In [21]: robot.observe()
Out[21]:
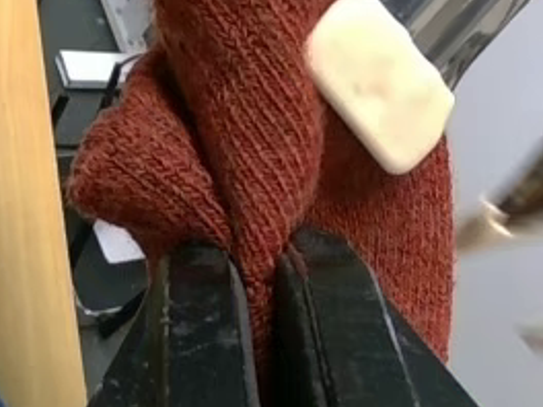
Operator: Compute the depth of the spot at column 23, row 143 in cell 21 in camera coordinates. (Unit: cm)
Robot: 30.5
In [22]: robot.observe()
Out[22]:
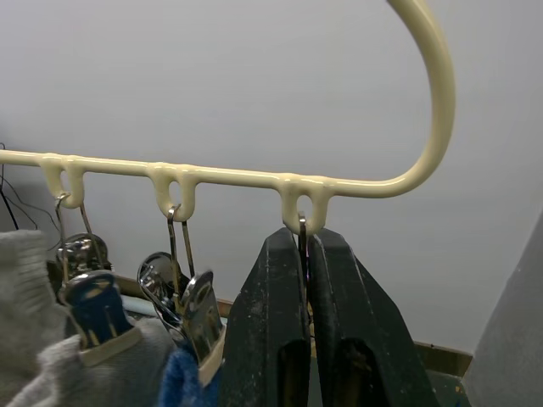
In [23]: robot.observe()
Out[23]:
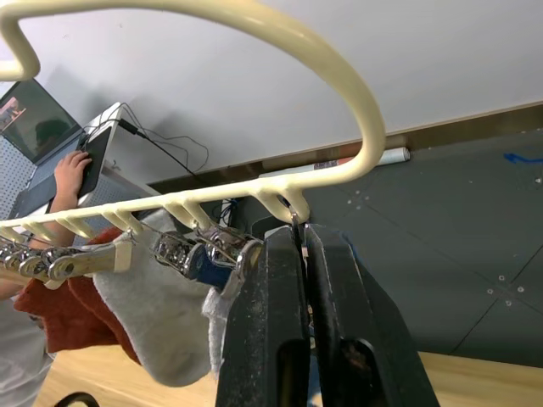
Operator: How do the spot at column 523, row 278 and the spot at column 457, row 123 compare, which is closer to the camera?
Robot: spot at column 523, row 278
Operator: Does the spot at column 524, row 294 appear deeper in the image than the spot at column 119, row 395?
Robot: Yes
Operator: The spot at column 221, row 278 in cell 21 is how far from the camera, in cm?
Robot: 8.2
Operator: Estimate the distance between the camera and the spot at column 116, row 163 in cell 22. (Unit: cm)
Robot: 11.5
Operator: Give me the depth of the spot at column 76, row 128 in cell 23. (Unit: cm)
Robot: 109.9
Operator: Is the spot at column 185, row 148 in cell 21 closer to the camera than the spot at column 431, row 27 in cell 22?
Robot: No
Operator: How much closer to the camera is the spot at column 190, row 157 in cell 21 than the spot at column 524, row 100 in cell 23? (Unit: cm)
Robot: 75.6
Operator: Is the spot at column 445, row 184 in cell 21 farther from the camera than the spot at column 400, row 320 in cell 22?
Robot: Yes
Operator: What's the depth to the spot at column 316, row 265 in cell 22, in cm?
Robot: 8.0
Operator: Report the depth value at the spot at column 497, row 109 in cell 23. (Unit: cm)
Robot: 88.8
